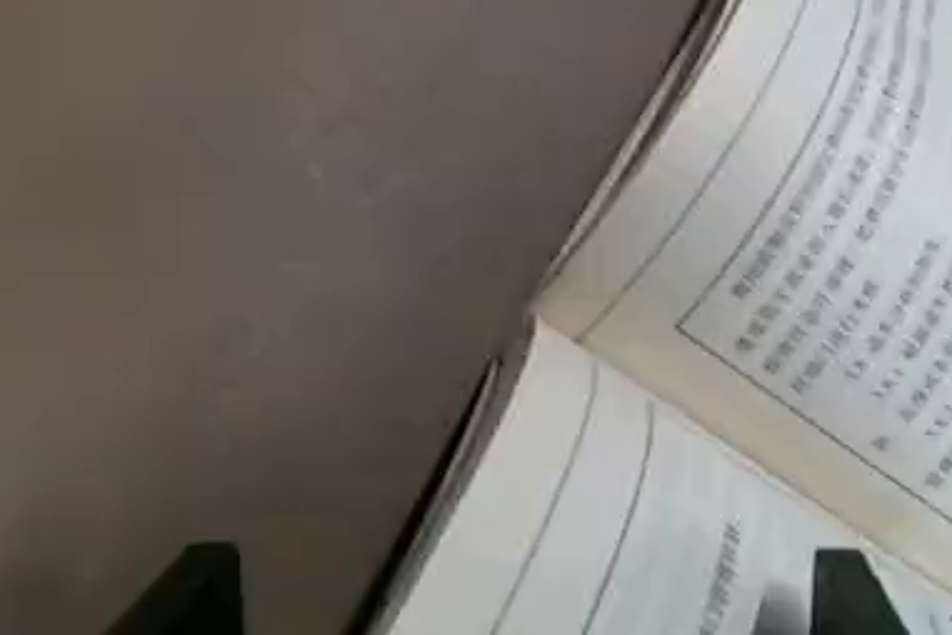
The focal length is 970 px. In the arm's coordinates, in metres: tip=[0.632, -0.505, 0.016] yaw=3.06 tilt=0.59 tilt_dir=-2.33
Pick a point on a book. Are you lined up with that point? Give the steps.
Book: pixel (943, 303)
Where the gripper would land: (532, 563)
Gap right in the picture ≈ 0.077 m
Gap up in the picture ≈ 0.047 m
Picture right, in the arm's axes = (cos(yaw), sin(yaw)) = (cos(3.06), sin(3.06)) = (-0.997, 0.082)
Picture up, in the arm's axes = (-sin(yaw), cos(yaw)) = (-0.082, -0.997)
Move = gap right × picture right + gap up × picture up = 0.077 × (-0.997, 0.082) + 0.047 × (-0.082, -0.997) = (-0.081, -0.041) m
Target = tip + move = (0.632, -0.505) + (-0.081, -0.041) = (0.551, -0.546) m
Length of the move = √((-0.081)² + (-0.041)²) = 0.091 m
Lined up (within 0.02 m)? 0.091 ≥ 0.02, so no
